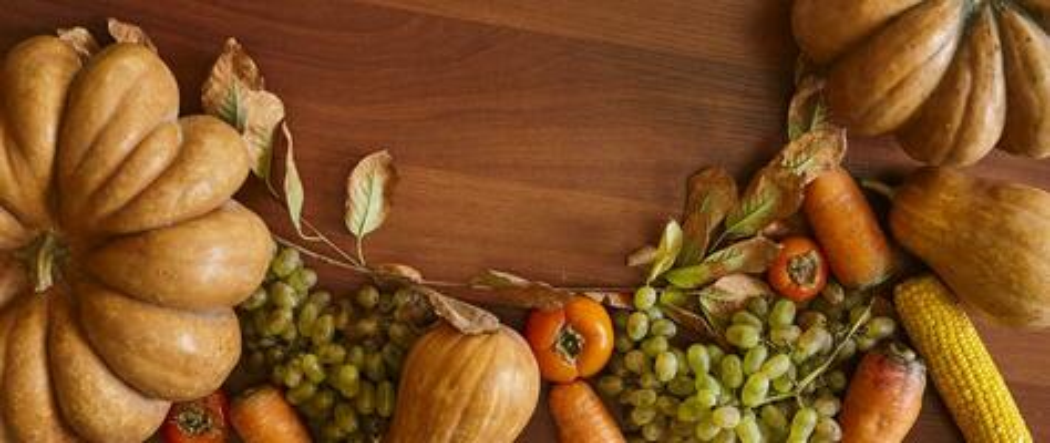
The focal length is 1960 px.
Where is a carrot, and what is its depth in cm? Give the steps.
Pixel: (847, 231)
Opposite edges: (820, 176), (873, 284)
Size in pixels = sqrt((873 - 820)**2 + (284 - 176)**2) = 120 px
True size ~ 8.5 cm
Distance from the camera = focal length * true size / size in pixels = 1960 * 8.5 / 120 = 138.8 cm
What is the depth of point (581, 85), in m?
1.370
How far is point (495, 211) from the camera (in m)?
1.369
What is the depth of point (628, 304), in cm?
138.0
